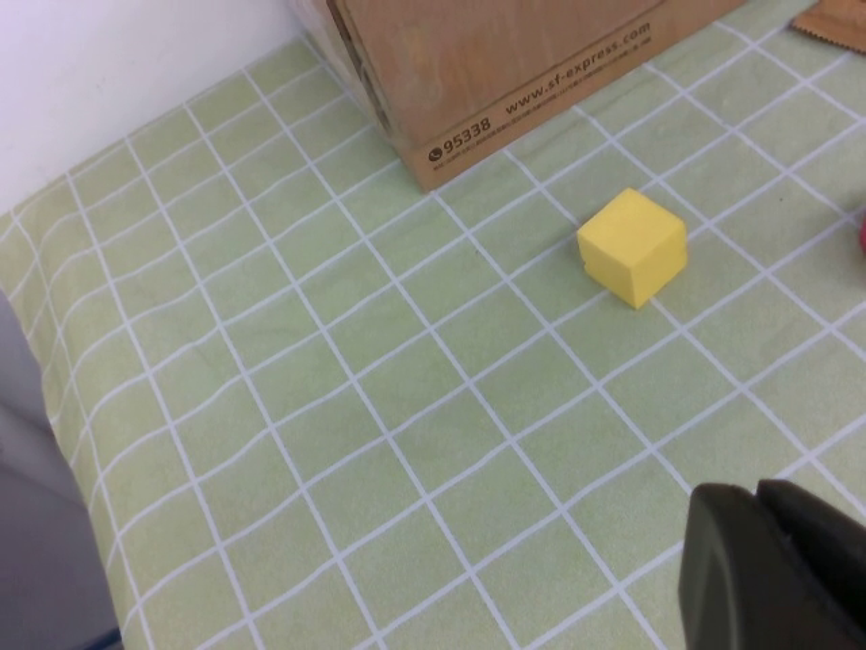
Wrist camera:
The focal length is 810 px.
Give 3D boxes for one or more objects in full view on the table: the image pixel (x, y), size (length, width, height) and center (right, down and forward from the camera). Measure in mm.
yellow cube: [633, 247]; [39, 37, 37]; [98, -34, 400] mm

